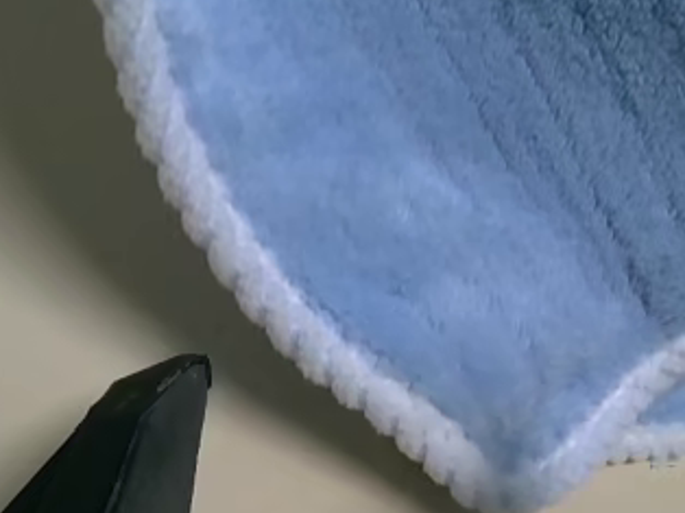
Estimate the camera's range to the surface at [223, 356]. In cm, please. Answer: 17.8 cm.
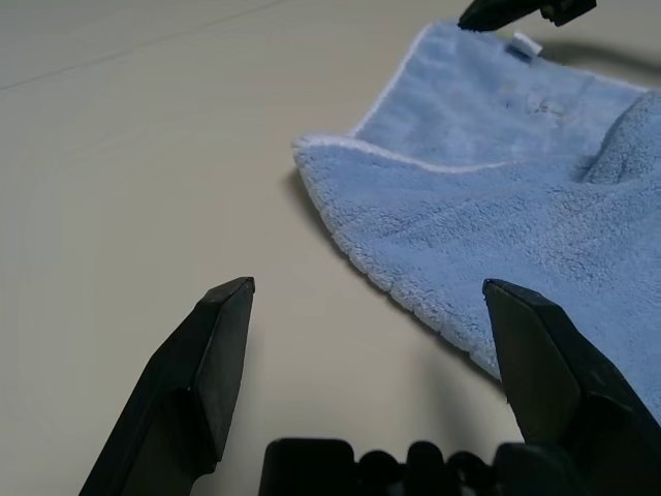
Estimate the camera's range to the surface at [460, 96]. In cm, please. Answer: 29.8 cm.
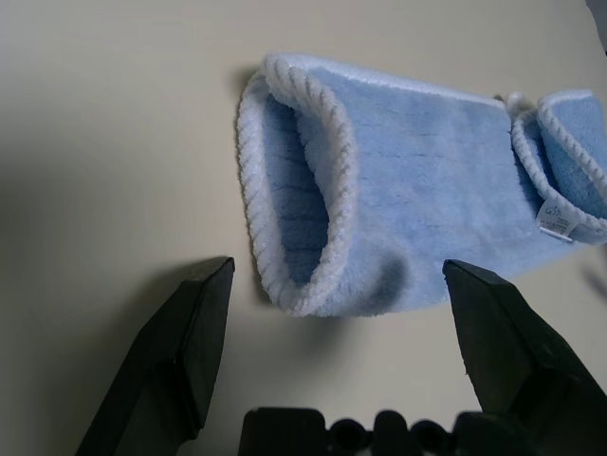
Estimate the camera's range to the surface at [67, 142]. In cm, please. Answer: 10.7 cm.
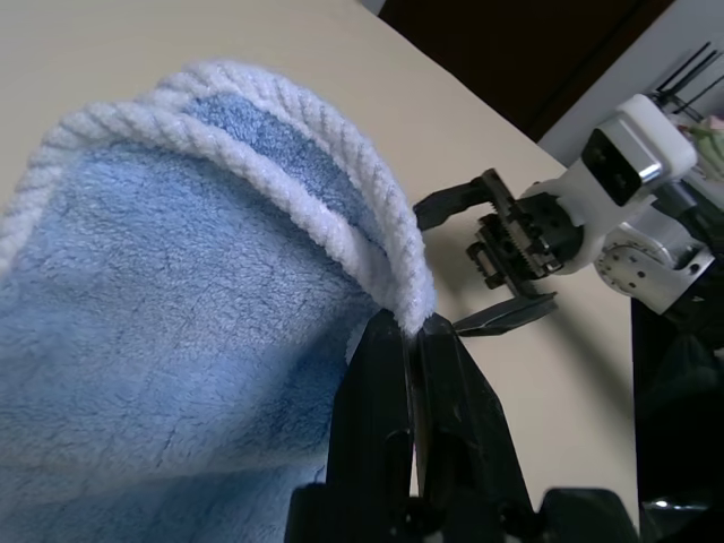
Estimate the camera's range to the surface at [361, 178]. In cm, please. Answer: 12.0 cm.
